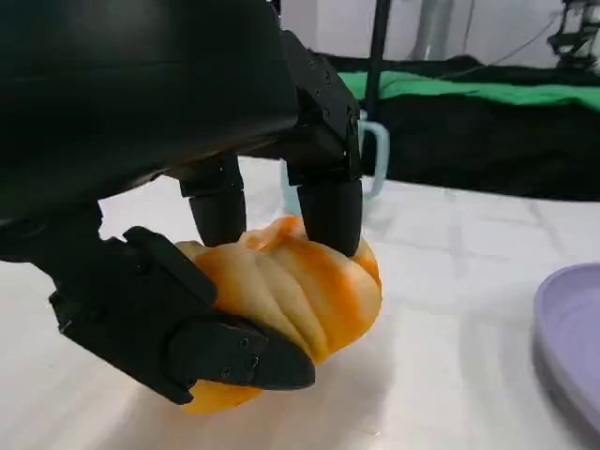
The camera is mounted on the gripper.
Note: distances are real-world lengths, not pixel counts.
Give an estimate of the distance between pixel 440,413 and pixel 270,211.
237 millimeters
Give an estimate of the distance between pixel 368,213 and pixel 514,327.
178 millimeters
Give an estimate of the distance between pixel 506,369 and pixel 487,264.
112 millimeters
